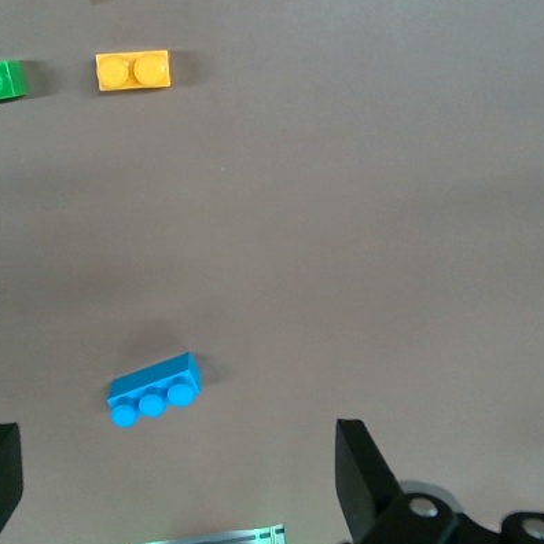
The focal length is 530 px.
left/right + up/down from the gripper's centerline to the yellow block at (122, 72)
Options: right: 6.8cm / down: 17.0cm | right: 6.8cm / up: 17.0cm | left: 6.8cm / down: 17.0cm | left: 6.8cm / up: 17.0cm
left: 6.8cm / up: 17.0cm
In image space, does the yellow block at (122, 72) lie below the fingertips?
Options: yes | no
no
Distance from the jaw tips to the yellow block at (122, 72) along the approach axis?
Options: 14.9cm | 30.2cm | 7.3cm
30.2cm
